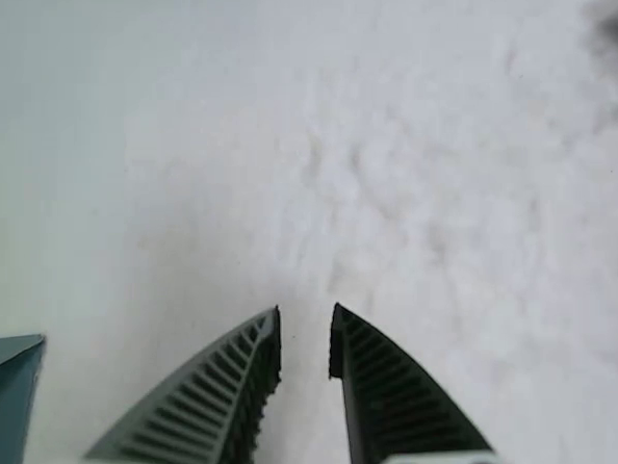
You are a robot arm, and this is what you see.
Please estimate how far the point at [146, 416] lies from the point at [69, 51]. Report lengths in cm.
21.3 centimeters

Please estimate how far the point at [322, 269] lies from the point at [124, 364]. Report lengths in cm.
8.3 centimeters

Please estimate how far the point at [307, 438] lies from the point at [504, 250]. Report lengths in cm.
8.8 centimeters

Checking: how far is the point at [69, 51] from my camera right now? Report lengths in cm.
23.6 centimeters

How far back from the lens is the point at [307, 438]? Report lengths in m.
0.153 meters

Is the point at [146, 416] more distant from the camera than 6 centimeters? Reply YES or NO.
YES

